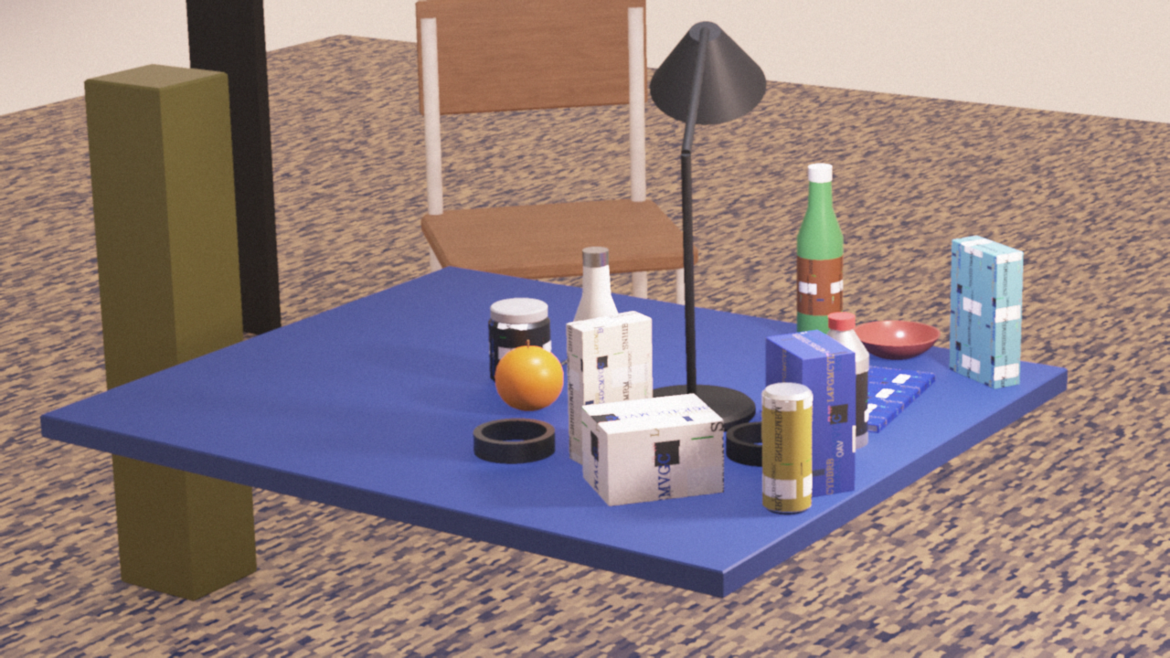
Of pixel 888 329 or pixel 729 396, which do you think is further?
pixel 888 329

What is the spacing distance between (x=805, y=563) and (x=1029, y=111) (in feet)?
12.271

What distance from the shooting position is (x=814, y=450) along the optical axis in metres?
2.853

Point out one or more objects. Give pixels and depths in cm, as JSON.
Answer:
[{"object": "box", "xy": [653, 450], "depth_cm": 285.0}, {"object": "bowl", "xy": [897, 338], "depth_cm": 340.9}]

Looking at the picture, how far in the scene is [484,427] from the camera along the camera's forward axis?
10.001ft

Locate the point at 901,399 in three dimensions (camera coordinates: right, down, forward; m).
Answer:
(0.380, 0.085, 3.160)

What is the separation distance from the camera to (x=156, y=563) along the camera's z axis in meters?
4.278

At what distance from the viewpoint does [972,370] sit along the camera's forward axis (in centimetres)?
326.0

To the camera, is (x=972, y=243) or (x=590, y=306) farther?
(x=972, y=243)

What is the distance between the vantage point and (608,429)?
9.316 feet

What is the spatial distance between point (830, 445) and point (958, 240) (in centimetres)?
49.8

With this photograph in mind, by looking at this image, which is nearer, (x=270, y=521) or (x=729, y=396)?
(x=729, y=396)

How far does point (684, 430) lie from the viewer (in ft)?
9.365

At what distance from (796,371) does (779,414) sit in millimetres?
72

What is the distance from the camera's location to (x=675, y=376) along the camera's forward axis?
330.0 centimetres

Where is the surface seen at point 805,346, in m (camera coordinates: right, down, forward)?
(0.240, 0.019, 2.862)

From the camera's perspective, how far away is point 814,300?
11.163 ft

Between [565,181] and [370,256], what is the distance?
888mm
